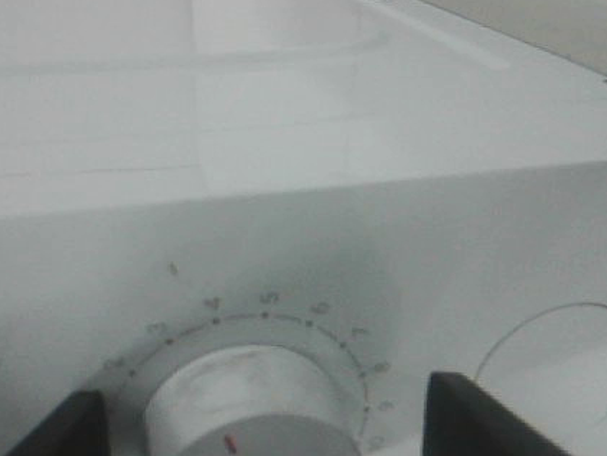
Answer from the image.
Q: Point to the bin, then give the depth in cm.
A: The camera can't see the bin from here.
Q: round button visible? Yes or no?
A: yes
